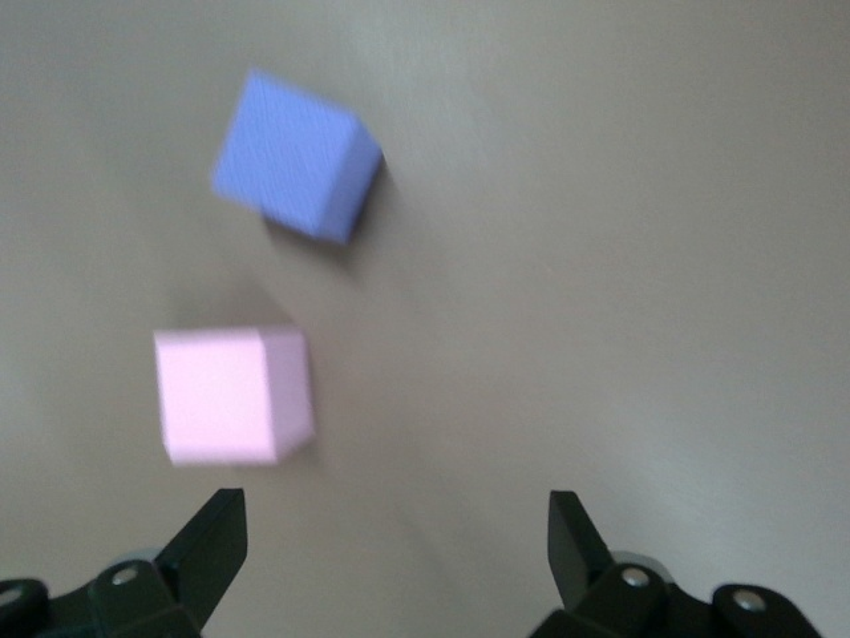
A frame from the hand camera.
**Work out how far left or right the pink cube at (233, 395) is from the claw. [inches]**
3.6 inches to the left

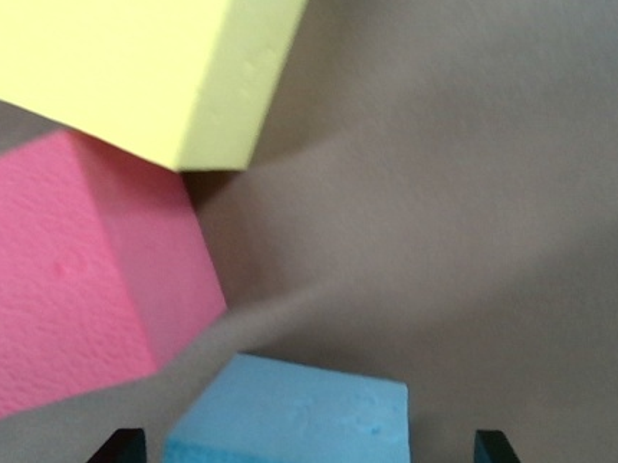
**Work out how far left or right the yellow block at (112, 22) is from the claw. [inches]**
1.5 inches to the left

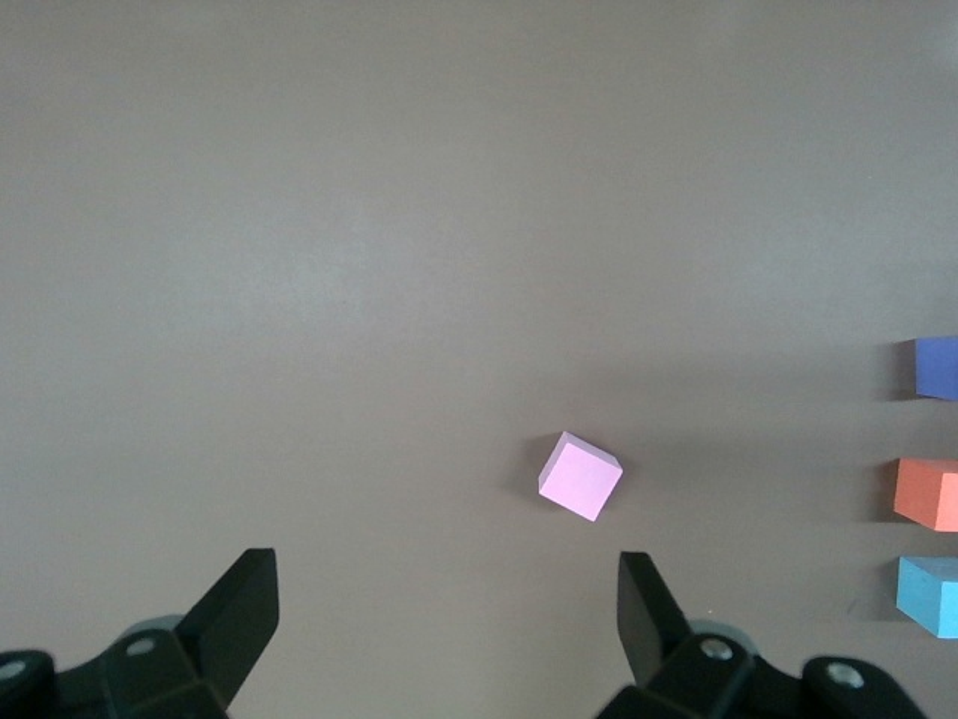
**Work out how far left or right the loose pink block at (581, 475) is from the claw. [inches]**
4.2 inches to the right

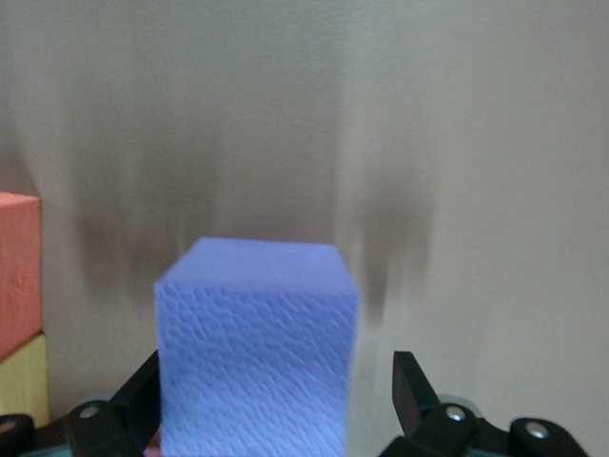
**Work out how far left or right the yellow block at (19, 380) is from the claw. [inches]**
4.4 inches to the left

